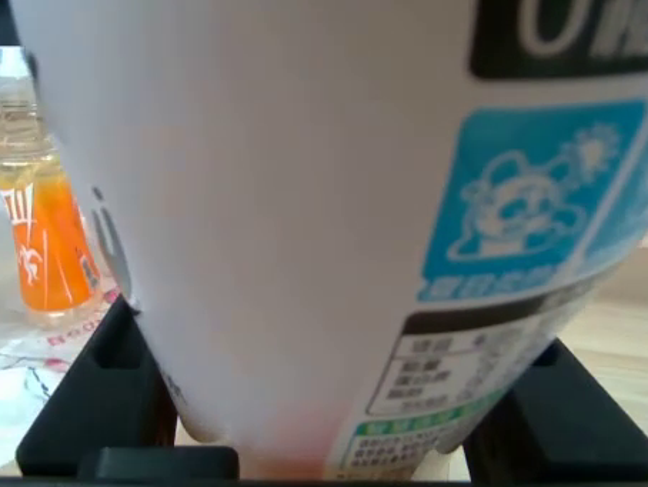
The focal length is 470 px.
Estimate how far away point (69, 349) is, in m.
0.392
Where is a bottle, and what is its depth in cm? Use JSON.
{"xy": [56, 266], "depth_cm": 40.3}
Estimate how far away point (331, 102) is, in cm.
3.9
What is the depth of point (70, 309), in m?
0.421
